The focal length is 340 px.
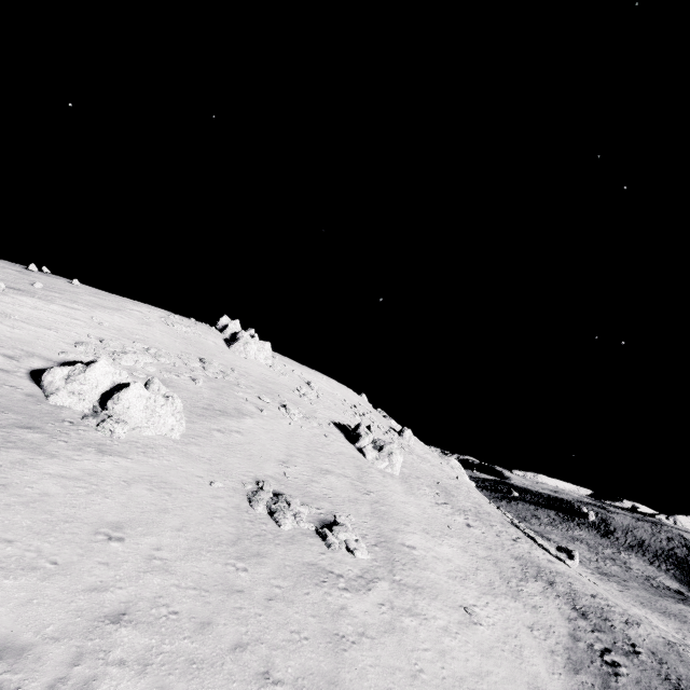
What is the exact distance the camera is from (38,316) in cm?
2625

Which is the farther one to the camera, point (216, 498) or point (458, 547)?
point (458, 547)

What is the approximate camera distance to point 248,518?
627 inches

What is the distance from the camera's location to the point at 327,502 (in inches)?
846

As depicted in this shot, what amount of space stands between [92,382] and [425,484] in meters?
33.1

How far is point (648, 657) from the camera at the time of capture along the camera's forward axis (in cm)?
1967

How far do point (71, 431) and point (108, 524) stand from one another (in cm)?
614

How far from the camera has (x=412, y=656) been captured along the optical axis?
12.8 meters

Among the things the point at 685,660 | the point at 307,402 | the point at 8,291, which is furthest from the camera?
the point at 307,402

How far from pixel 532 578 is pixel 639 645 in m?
6.27

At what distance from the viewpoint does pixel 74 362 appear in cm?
2209

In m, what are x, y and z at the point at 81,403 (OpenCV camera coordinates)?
(-13.34, 2.97, 17.45)

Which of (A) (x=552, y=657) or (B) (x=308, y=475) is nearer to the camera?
(A) (x=552, y=657)

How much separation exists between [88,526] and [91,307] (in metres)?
29.2

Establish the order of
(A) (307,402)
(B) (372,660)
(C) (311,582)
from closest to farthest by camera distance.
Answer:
(B) (372,660) → (C) (311,582) → (A) (307,402)

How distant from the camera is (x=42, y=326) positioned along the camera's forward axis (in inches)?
985

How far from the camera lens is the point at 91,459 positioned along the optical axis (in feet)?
46.9

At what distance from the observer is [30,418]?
590 inches

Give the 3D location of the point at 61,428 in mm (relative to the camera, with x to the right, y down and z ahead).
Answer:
(-12599, 3720, 15359)

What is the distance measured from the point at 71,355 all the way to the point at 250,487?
50.0 feet

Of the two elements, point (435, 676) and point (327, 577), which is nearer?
point (435, 676)

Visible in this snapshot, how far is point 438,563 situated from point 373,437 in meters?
17.5

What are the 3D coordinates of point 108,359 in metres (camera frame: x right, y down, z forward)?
(-13.45, 0.83, 19.61)
